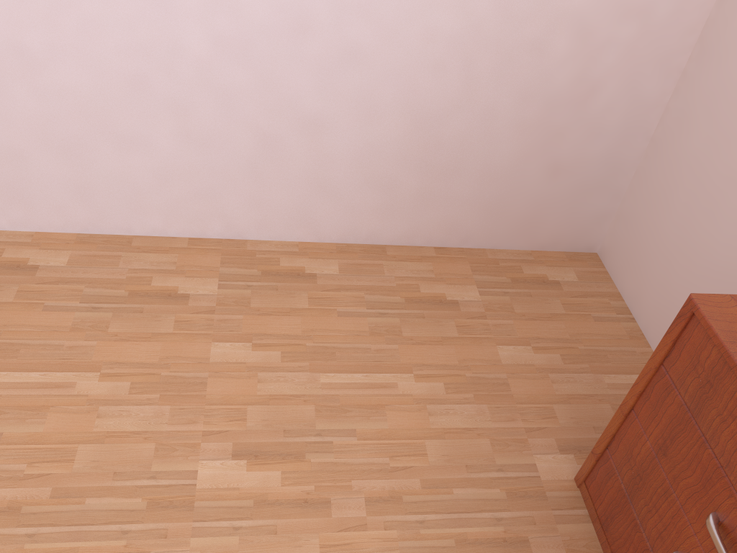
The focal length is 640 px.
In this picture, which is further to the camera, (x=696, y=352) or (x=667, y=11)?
(x=667, y=11)

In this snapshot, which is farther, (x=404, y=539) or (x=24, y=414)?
(x=24, y=414)

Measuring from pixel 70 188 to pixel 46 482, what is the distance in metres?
0.89

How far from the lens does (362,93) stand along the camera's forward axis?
178cm

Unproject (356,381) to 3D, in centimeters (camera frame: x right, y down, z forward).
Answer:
(-3, 28, 170)

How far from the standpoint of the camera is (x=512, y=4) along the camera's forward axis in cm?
166

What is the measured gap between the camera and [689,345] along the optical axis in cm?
117

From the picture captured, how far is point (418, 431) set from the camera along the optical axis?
1606mm

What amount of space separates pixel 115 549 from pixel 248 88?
46.1 inches

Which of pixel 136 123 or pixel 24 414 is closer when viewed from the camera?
pixel 24 414

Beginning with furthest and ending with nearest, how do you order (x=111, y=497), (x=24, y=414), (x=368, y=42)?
1. (x=368, y=42)
2. (x=24, y=414)
3. (x=111, y=497)

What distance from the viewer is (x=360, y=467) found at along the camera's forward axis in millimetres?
1509

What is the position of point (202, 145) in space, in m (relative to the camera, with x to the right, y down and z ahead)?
(-0.48, -0.38, 1.84)

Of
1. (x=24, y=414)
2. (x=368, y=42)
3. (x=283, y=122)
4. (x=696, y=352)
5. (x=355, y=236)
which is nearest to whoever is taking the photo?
(x=696, y=352)

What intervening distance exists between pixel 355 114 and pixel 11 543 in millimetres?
1324

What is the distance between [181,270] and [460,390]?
35.7 inches

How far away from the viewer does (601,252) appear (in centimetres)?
226

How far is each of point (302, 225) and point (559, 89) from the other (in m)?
0.88

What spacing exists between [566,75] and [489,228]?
558 mm

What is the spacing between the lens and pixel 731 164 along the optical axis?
1636 mm

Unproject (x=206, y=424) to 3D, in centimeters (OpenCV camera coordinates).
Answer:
(-39, 36, 154)

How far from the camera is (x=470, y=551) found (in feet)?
4.56

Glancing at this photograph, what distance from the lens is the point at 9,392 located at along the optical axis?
60.6 inches
